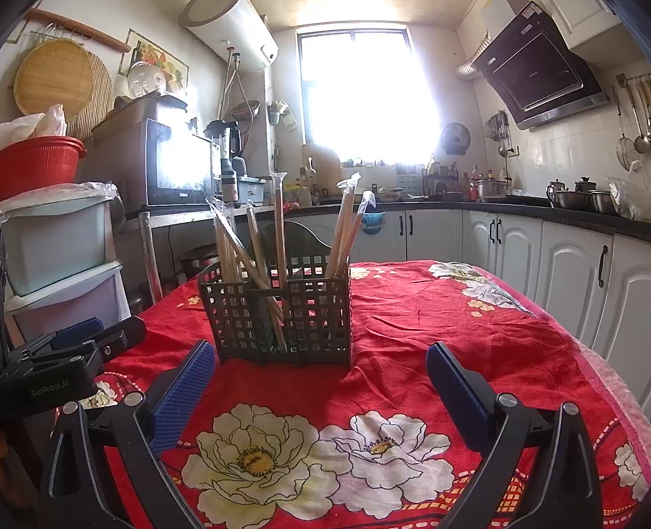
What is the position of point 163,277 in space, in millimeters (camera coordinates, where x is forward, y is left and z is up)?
(894, 641, -49)

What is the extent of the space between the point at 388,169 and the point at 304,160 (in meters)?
0.716

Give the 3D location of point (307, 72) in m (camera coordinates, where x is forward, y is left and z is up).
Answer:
(2.061, 0.163, 1.882)

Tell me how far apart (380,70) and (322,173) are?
1.239 meters

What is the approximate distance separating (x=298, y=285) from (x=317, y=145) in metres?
2.122

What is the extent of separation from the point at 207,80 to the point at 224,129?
2.586 feet

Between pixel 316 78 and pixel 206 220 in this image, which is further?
pixel 316 78

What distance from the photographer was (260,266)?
0.320 metres

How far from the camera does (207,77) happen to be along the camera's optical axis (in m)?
1.343

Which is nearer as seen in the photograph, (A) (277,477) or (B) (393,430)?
(A) (277,477)

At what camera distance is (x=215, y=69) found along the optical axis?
4.638ft

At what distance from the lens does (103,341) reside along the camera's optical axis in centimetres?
10.5

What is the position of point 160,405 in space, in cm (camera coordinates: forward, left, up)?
(6.2, 5.2, -4.4)

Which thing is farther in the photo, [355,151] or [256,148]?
[355,151]

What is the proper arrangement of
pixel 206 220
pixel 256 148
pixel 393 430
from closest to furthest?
pixel 393 430
pixel 206 220
pixel 256 148

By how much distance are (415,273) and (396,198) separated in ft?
4.842

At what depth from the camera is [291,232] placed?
0.331 meters

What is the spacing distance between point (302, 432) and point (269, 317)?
136 mm

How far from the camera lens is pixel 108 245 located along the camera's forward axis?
0.473 meters

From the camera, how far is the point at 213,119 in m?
1.491

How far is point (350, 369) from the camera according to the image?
270 mm

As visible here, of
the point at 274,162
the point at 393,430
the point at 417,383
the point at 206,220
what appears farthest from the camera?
the point at 274,162

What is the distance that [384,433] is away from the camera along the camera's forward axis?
0.175 m
